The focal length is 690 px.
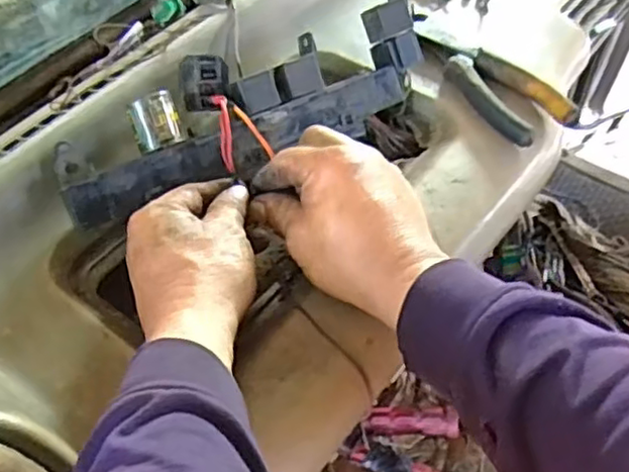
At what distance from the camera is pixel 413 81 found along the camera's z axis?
0.555 m

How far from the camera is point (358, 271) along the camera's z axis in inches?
15.37

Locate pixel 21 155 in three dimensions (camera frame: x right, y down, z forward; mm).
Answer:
(-198, -55, 457)

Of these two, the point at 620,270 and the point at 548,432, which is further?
the point at 620,270

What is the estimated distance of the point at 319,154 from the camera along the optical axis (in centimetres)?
41.2

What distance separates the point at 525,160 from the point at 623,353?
0.747ft

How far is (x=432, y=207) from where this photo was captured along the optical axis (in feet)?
1.558

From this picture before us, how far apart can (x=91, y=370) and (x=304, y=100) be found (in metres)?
0.241

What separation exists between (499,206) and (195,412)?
0.289m

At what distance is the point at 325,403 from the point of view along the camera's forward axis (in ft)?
1.311

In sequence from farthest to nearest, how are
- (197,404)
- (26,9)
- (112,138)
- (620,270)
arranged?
1. (26,9)
2. (620,270)
3. (112,138)
4. (197,404)

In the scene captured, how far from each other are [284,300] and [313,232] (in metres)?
0.064

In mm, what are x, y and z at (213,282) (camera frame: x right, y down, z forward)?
(-56, 26, 375)

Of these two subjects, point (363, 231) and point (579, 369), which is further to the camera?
point (363, 231)

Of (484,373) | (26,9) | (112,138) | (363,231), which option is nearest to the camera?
(484,373)

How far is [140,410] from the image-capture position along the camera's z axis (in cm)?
28.7

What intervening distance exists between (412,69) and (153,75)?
0.204 meters

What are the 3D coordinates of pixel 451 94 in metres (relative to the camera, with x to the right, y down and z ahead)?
(0.106, -0.110, 0.543)

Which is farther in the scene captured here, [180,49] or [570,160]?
[570,160]

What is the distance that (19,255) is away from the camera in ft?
1.456

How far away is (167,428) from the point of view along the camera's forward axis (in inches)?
11.16

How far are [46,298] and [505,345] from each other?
10.79 inches

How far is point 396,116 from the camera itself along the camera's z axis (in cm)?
54.9
